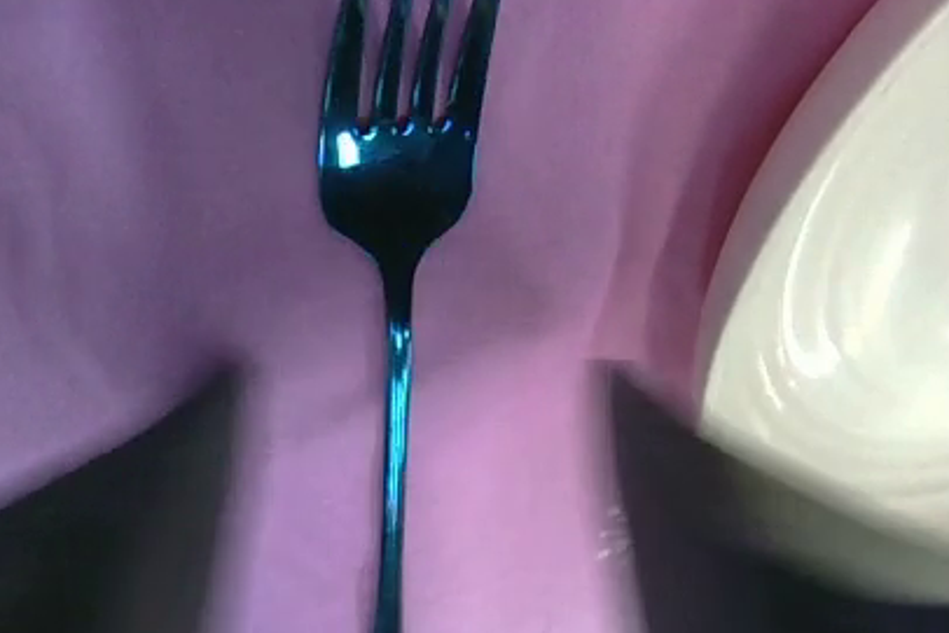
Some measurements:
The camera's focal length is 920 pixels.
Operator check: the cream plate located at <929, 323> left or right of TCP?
right
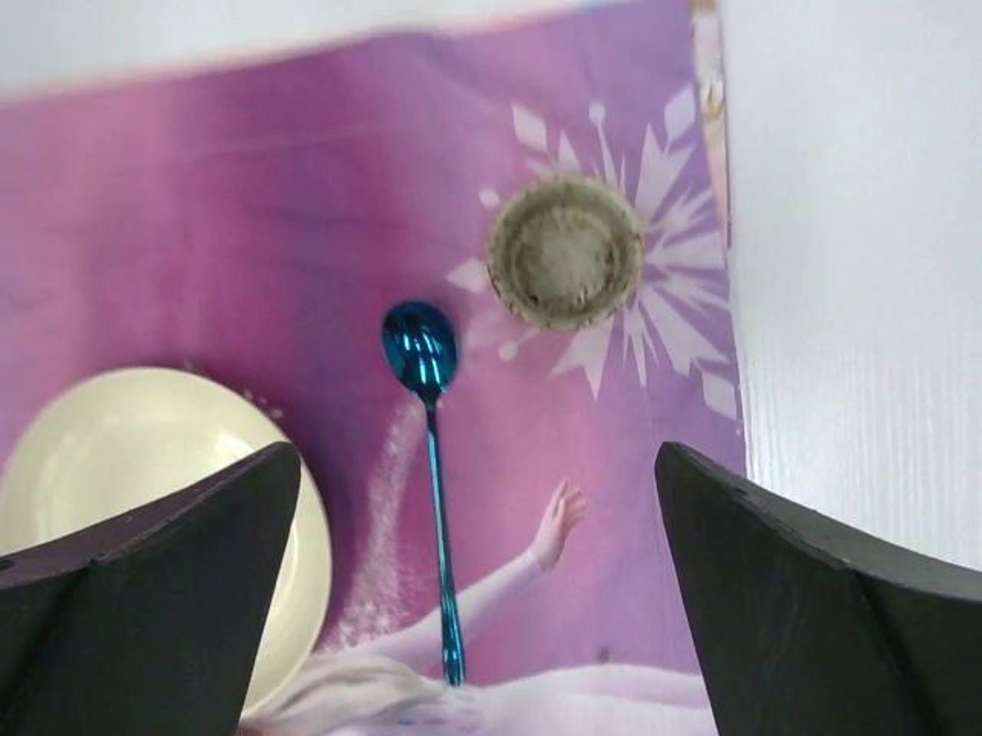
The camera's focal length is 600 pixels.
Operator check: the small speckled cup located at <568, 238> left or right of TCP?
right
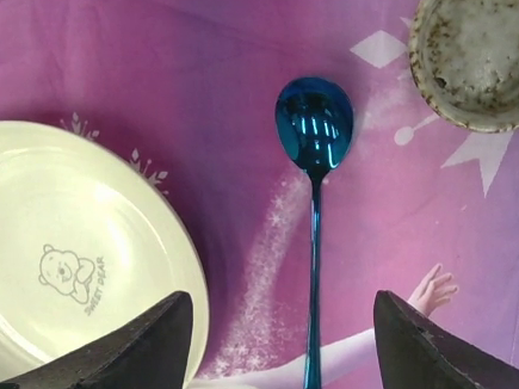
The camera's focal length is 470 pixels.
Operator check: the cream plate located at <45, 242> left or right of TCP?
left
